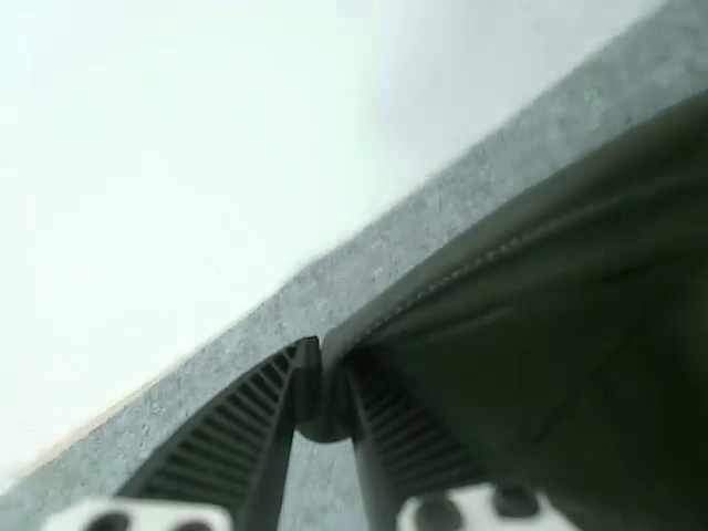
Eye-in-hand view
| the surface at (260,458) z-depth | 4 in. |
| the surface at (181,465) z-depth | 3 in. |
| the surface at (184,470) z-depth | 3 in. |
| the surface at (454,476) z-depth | 3 in. |
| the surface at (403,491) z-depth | 3 in. |
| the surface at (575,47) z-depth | 8 in. |
